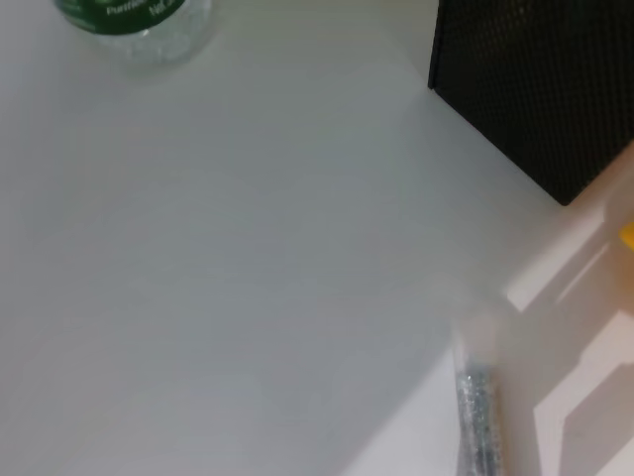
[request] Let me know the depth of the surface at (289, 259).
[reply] about 225mm
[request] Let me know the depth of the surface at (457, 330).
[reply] about 213mm
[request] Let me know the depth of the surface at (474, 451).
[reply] about 201mm
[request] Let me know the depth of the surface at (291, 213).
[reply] about 230mm
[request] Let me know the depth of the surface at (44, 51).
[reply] about 259mm
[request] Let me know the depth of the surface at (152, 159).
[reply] about 241mm
